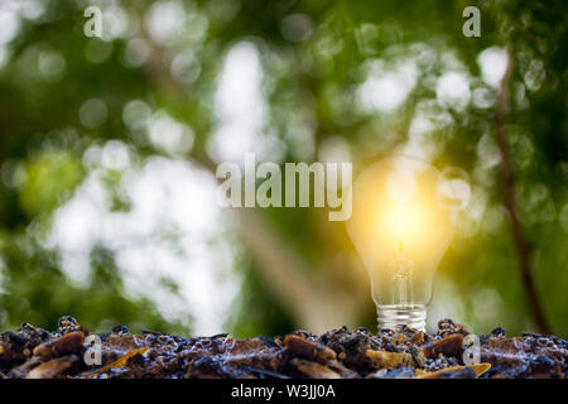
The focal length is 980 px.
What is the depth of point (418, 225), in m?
0.567
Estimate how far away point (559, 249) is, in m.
0.781
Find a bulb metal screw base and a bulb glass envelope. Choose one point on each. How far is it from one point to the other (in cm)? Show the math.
Bulb metal screw base: pixel (402, 316), depth: about 49.3 cm
Bulb glass envelope: pixel (402, 229), depth: about 56.2 cm
Gap across the image: about 4.3 cm
Depth gap = 56.2 - 49.3 = 6.9 cm
Total distance = sqrt(gap across the image^2 + depth gap^2) = sqrt(4.3^2 + 6.9^2) = 8.1 cm
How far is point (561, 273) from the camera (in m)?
0.831
